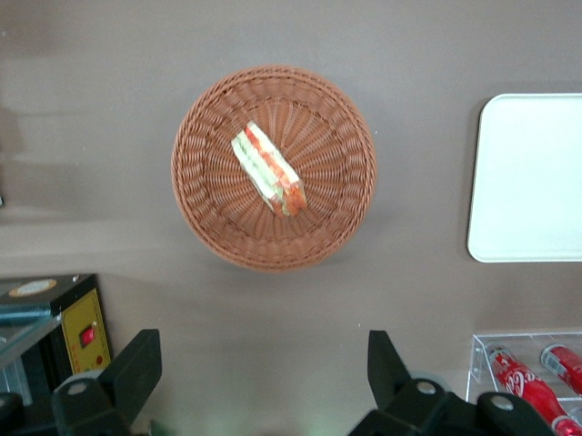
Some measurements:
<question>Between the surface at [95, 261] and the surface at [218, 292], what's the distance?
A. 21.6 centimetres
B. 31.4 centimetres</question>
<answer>A.</answer>
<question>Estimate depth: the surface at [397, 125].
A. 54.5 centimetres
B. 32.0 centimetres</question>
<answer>A.</answer>
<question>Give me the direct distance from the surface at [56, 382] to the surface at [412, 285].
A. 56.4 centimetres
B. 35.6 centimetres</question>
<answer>A.</answer>
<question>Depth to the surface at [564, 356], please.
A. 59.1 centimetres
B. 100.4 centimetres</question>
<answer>A.</answer>
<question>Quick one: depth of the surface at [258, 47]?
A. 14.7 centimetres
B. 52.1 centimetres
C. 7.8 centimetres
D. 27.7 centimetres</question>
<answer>B.</answer>
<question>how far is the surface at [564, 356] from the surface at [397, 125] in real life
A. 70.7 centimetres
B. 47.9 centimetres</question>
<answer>B.</answer>
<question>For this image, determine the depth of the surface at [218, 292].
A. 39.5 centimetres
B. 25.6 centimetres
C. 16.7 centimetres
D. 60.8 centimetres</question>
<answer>D.</answer>
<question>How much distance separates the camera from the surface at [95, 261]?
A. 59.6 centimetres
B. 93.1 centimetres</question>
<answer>A.</answer>
